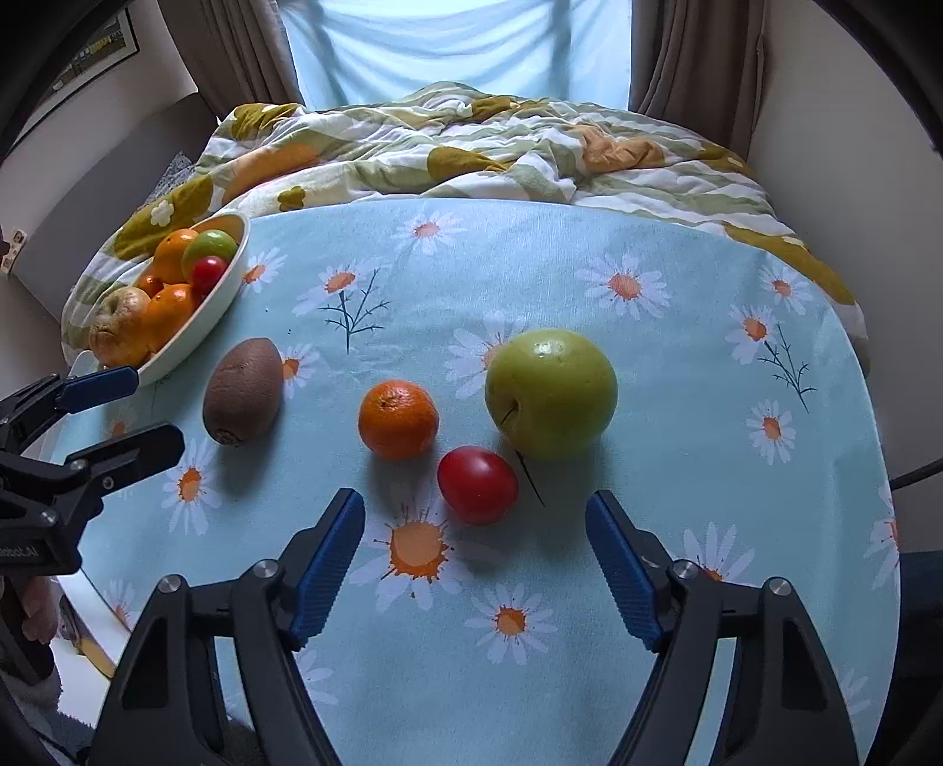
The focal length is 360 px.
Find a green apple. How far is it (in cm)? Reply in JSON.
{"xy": [551, 389], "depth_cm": 12.6}
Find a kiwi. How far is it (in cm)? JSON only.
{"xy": [243, 389], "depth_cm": 15.8}
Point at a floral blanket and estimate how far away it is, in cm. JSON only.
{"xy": [329, 158], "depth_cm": 68.7}
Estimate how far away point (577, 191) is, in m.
0.575
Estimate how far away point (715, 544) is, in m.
0.132
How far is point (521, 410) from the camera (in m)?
0.134
